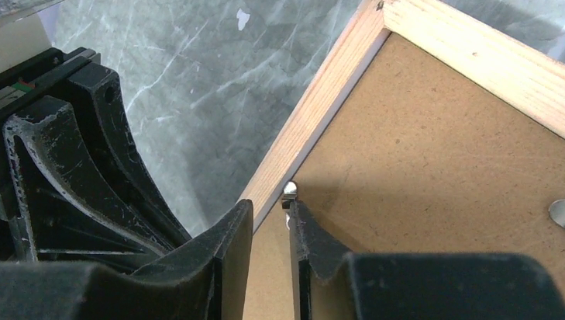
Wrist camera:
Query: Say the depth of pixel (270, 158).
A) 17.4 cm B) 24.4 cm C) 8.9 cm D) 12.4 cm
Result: A
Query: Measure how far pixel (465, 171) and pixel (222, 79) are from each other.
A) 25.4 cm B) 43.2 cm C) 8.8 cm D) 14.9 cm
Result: D
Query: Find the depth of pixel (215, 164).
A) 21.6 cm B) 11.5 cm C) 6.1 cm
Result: A
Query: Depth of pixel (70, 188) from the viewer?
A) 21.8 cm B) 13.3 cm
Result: B
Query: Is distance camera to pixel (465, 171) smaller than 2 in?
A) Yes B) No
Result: B
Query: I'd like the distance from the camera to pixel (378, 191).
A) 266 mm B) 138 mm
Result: B
